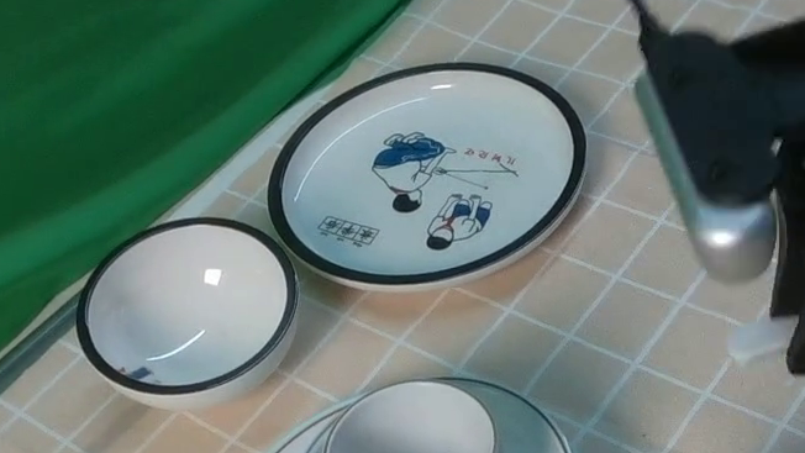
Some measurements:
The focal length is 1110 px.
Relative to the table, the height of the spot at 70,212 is 3.7 centimeters.
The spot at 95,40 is 11.0 centimeters above the table.
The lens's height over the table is 45.2 centimeters.
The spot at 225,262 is 4.3 centimeters above the table.
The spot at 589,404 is 0.0 centimeters above the table.
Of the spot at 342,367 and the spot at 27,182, the spot at 342,367 is lower.
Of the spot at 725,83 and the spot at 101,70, the spot at 101,70 is lower.
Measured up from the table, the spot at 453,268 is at 1.8 centimeters.
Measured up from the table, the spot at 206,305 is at 2.9 centimeters.
